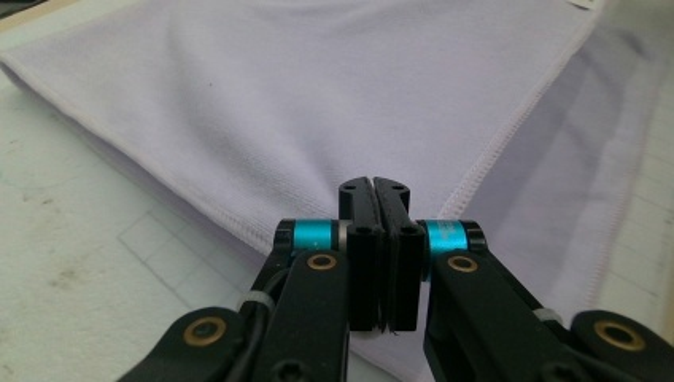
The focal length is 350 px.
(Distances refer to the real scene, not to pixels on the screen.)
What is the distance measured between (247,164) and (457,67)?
163mm

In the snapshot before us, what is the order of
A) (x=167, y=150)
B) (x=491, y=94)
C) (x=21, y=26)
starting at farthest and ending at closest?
(x=21, y=26) → (x=491, y=94) → (x=167, y=150)

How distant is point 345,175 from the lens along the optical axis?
7.45 inches

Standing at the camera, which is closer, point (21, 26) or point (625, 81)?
point (625, 81)

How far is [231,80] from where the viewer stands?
23.6cm

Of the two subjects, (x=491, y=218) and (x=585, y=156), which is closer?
(x=491, y=218)

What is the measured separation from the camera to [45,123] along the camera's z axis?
235mm

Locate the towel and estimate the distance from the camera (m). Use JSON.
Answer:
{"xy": [318, 96], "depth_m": 0.230}

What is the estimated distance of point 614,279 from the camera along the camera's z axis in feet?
0.558

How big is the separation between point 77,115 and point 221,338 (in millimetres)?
241

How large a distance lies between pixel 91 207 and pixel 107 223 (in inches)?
0.67

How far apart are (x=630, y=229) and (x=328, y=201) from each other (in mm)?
165

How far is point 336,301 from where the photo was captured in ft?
0.200

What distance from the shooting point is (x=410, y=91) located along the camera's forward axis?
23.4 centimetres

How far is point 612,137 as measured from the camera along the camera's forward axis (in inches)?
8.88

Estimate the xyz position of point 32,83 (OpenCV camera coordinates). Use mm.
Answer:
(-214, -75, 240)

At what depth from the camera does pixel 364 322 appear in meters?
0.085

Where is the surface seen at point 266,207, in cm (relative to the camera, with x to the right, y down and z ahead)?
(-3.6, 0.8, 17.7)
